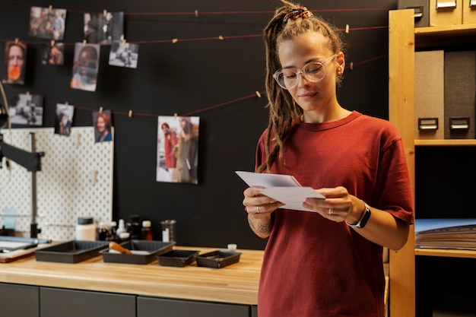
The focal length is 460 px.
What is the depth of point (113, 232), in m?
2.535
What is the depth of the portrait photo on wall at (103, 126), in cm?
265.2
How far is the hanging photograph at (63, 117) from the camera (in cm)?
272.9
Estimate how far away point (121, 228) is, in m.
2.497
